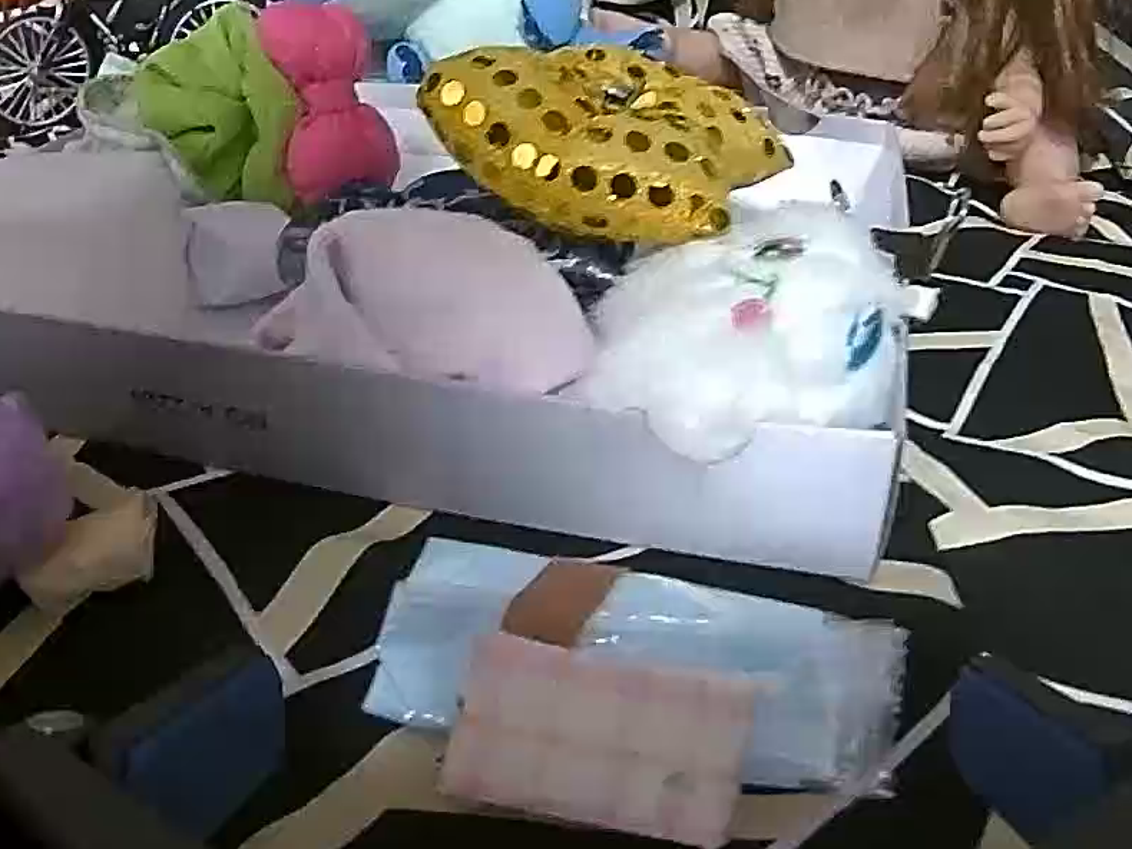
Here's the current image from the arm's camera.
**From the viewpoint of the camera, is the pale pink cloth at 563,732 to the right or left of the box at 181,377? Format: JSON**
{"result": "right"}

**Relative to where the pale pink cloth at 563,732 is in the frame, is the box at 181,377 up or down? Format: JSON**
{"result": "up"}

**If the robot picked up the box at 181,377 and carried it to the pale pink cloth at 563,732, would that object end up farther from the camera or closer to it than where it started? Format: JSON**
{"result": "closer"}

